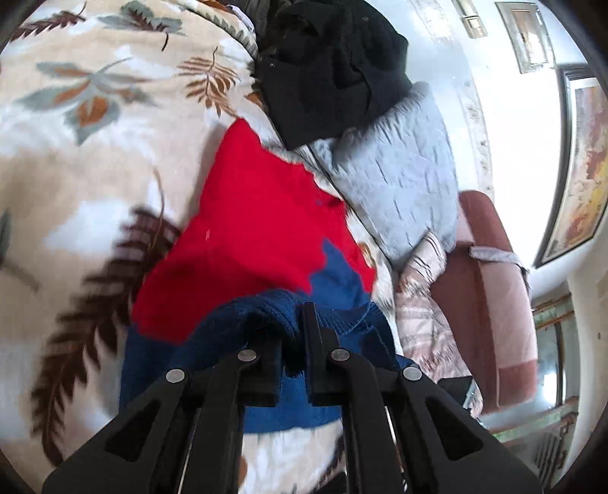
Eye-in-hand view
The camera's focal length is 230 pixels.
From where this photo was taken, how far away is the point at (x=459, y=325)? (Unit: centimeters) 67.4 centimeters
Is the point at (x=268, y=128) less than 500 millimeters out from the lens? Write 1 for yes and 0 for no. 1
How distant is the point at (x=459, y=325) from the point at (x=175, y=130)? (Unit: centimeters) 97.4 centimeters
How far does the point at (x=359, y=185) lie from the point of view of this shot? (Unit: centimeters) 48.4 centimeters
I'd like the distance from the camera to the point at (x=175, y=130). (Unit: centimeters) 19.8 centimeters
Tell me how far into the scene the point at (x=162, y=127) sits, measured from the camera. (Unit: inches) 7.2 inches
